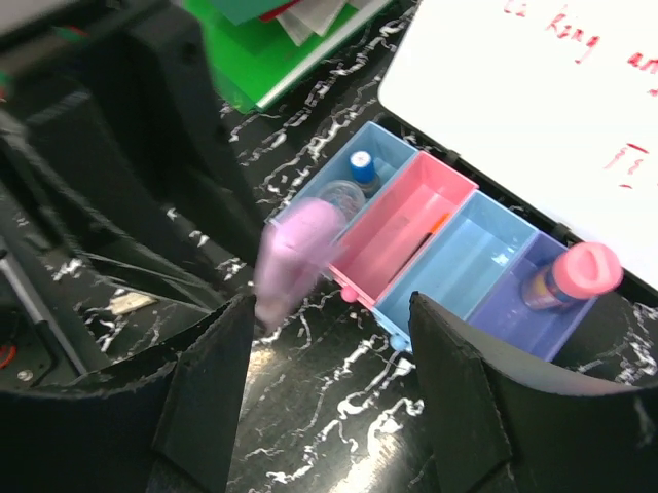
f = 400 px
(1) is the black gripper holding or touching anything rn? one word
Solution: Unclear
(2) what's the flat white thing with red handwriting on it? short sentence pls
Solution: It looks like a whiteboard with red marker writing on it.
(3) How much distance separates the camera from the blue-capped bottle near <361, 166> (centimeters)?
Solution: 45.5 cm
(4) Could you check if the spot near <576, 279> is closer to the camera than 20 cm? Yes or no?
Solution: No
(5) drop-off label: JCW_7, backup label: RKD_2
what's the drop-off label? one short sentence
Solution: The drop-off label is JCW_7.
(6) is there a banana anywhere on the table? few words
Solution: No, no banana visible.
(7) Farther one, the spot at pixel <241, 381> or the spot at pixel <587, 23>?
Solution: The spot at pixel <587, 23>
